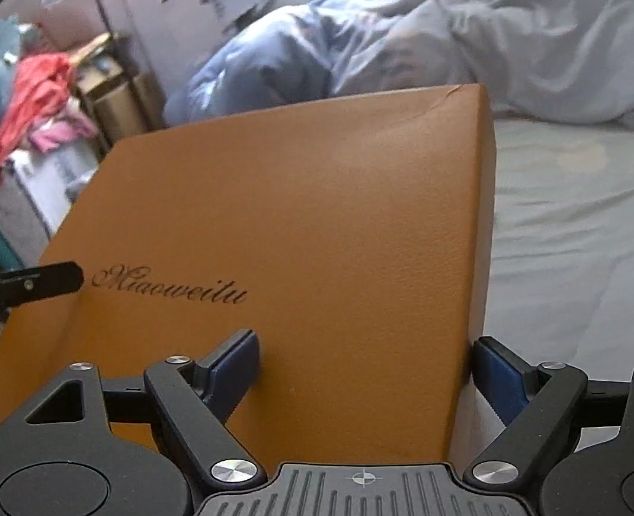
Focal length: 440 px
which farther point (x=71, y=223) or point (x=58, y=276)	Point (x=71, y=223)
camera range to point (x=338, y=271)	14.2 centimeters
line length point (x=408, y=438) to point (x=338, y=271)	5.8 centimeters
point (x=40, y=487) camera range	5.0 centimeters
distance from camera to point (x=243, y=300)	15.1 centimeters
closer to viewer point (x=408, y=438) vs point (x=106, y=298)	Point (x=408, y=438)
